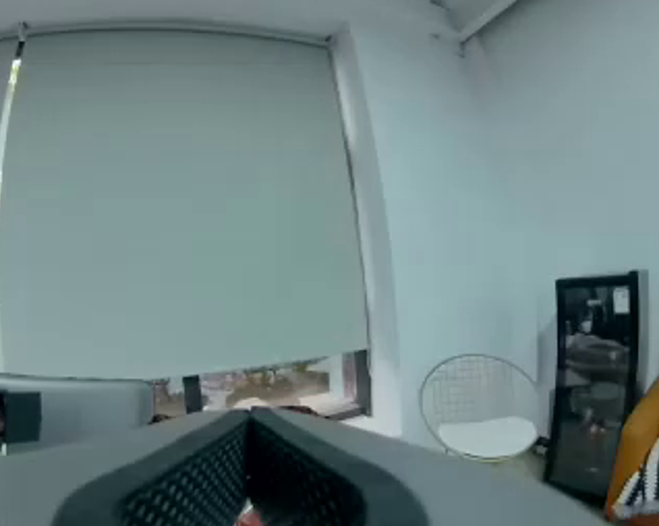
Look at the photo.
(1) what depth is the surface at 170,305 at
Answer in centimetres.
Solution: 118.5cm from the camera.
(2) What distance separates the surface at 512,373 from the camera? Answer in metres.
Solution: I'd estimate 1.721m.
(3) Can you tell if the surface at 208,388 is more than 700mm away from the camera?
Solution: Yes.
